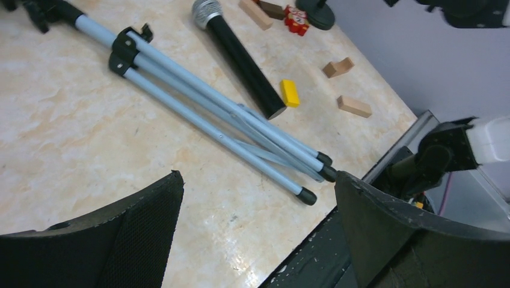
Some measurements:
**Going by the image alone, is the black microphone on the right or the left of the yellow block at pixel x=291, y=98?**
Left.

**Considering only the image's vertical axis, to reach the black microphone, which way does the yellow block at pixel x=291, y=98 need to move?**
Up.

